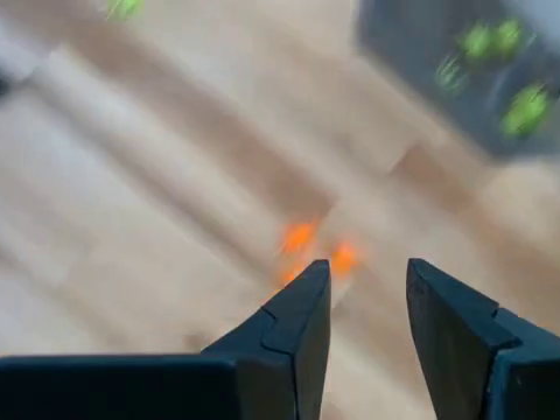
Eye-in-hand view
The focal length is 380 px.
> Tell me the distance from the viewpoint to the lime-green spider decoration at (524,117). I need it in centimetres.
32.2
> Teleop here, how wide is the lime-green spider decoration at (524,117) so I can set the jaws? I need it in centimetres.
3.2
